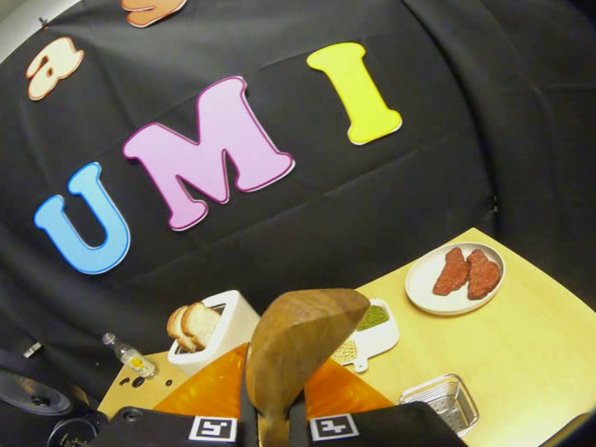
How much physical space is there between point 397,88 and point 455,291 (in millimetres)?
576

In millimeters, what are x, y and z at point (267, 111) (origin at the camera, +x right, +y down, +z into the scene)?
(-66, -294, 591)

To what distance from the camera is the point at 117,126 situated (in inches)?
21.35

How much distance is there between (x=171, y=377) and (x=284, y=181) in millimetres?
645

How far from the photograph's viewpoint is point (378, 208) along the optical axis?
0.704 metres

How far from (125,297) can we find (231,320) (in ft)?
1.430

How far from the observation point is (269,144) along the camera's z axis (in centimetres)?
61.2

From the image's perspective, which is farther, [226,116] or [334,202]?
[334,202]

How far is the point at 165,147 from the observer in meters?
0.569

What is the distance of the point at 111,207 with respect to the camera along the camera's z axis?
1.948 ft

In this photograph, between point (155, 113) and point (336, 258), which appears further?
point (336, 258)

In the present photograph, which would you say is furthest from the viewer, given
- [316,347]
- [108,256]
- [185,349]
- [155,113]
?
[108,256]

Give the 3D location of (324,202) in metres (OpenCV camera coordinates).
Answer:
(0.066, -0.059, 0.673)

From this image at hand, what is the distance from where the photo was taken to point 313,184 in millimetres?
657

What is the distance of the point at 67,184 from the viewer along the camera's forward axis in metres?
0.556

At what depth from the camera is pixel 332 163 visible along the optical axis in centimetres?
65.0

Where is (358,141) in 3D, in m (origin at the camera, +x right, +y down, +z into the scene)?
(0.155, -0.227, 0.648)

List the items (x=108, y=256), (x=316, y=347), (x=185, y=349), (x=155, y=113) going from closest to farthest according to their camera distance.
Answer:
(x=316, y=347)
(x=185, y=349)
(x=155, y=113)
(x=108, y=256)

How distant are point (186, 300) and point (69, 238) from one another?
1.361 feet

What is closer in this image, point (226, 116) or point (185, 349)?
point (185, 349)

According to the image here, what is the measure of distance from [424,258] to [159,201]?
0.642 m

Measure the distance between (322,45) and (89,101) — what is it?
0.637 metres

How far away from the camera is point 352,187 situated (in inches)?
26.57
